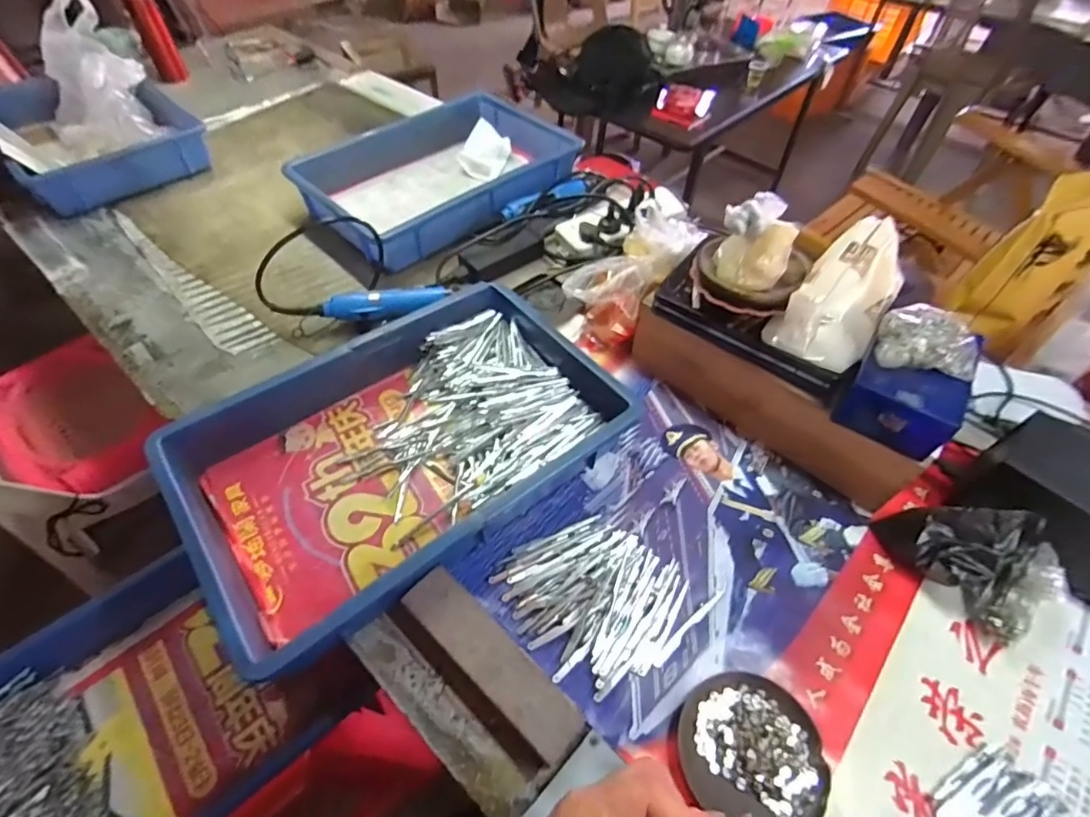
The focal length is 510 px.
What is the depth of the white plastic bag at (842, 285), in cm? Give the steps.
Opposite edges: (892, 218), (787, 353)
Actual size ≈ 17.6 cm
Size in pixels = √((892 − 787)² + (353 − 218)²) = 171 px
Depth = focal length × actual size ÷ size in pixels = 510 × 17.6 ÷ 171 = 52.5 cm
